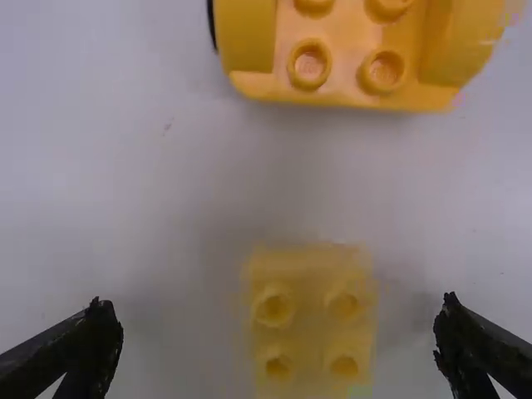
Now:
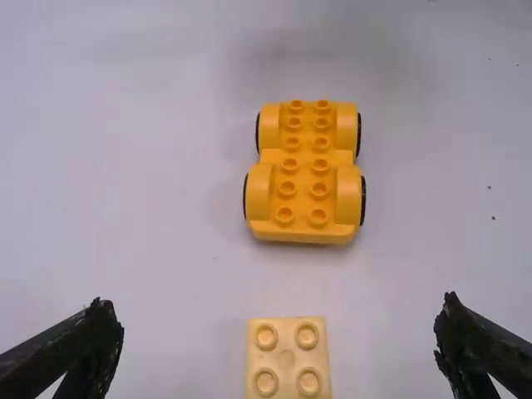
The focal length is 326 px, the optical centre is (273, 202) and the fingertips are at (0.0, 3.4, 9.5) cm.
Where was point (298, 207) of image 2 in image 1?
[340, 40]
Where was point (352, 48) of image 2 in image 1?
out of view
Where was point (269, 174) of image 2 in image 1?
out of view
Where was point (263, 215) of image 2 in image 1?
[260, 60]
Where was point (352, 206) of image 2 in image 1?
[468, 52]
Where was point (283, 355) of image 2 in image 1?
[305, 328]
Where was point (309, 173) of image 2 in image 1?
out of view
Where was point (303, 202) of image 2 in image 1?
[354, 25]
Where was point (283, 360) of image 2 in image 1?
[304, 334]
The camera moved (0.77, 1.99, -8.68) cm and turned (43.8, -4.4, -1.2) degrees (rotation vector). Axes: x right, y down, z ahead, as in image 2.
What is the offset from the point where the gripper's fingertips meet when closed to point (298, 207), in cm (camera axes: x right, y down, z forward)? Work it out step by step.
In image 1: (340, 40)
Lens distortion: small
Without the rotation = (340, 40) rotated by (-43.8, 4.4, 1.2) degrees = (363, 305)
Parallax in y = 305 - 207 = 98 px
Pixels from centre = 305 - 202 = 103 px
Depth = (focal length * move down - pixels from centre * move ahead) / parallax = (326 * 1.99 - 103 * (-8.68)) / 98 = (648.74 - (-894.04)) / 98 = 1542.78 / 98 = 15.7 cm
Right of the camera = (x - centre x) * depth / focal length = (298 - 273) * 15.7 / 326 = 1.2 cm
Down from the camera = (y - centre y) * depth / focal length = (207 - 202) * 15.7 / 326 = 0.2 cm
From the fingertips = (right, down, depth) - fingertips = (1.2, 0.2, 15.7) - (0.0, 3.4, 9.5) = (1.2, -3.2, 6.2) cm
Is that point where the fingertips would close? no
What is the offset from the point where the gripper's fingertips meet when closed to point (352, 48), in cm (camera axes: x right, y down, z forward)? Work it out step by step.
In image 1: out of view, so can't triangulate
Depth by eye: about 26.7 cm
Right of the camera: about 6.6 cm
Down from the camera: about -12.8 cm
From the fingertips = (right, down, depth) - fingertips = (6.6, -12.8, 26.7) - (0.0, 3.4, 9.5) = (6.6, -16.2, 17.2) cm
Is that point where the fingertips would close? no
